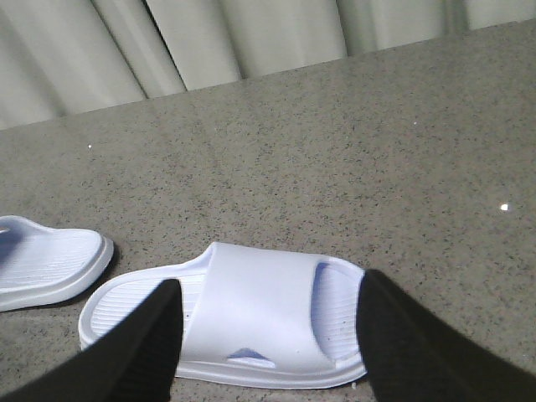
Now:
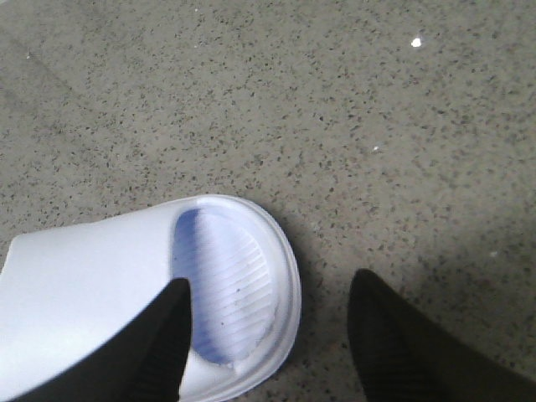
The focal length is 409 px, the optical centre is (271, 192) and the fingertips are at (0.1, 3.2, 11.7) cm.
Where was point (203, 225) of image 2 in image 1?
[327, 276]
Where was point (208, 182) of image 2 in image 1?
[331, 251]
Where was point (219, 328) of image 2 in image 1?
[327, 341]
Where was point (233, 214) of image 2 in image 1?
[352, 274]
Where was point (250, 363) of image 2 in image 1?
[346, 365]
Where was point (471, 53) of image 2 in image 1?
out of view
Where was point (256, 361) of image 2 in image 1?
[350, 365]
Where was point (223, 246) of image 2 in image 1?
[340, 292]
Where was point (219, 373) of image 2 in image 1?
[327, 362]
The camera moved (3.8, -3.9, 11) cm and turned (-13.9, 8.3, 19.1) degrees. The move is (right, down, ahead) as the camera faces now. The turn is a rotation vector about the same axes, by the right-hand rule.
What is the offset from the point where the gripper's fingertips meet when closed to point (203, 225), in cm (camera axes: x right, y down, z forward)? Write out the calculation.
Same point in image 1: (327, 276)
Lens distortion: small
With the camera's turn undone = (327, 276) rotated by (13.9, -8.3, -19.1) degrees = (275, 164)
Parallax in x = 275 - 203 = 72 px
Pixels from centre = 275 - 271 = 4 px
Depth = (focal length · move right - pixels from centre · move ahead) / parallax = (409 · 3.8 - 4 · 11) / 72 = (1554.2 - 44) / 72 = 1510.2 / 72 = 21.0 cm
Right of the camera = (x - centre x) · depth / focal length = (203 - 271) · 21.0 / 409 = -3.5 cm
Down from the camera = (y - centre y) · depth / focal length = (225 - 192) · 21.0 / 409 = 1.7 cm
Offset = (right, down, depth) - fingertips = (-3.5, 1.7, 21.0) - (0.1, 3.2, 11.7) = (-3.6, -1.5, 9.3) cm
Is that point where the fingertips would close? no
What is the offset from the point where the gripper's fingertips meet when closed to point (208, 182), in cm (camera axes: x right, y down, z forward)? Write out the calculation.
Same point in image 1: (331, 251)
Lens distortion: small
With the camera's turn undone = (331, 251) rotated by (13.9, -8.3, -19.1) degrees = (271, 140)
Parallax in x = 271 - 208 = 63 px
Pixels from centre = 271 - 271 = 0 px
Depth = (focal length · move right - pixels from centre · move ahead) / parallax = (409 · 3.8 - 0 · 11) / 63 = (1554.2 - 0) / 63 = 1554.2 / 63 = 24.7 cm
Right of the camera = (x - centre x) · depth / focal length = (208 - 271) · 24.7 / 409 = -3.8 cm
Down from the camera = (y - centre y) · depth / focal length = (182 - 192) · 24.7 / 409 = -0.6 cm
Offset = (right, down, depth) - fingertips = (-3.8, -0.6, 24.7) - (0.1, 3.2, 11.7) = (-3.9, -3.8, 13.0) cm
Is that point where the fingertips would close? no
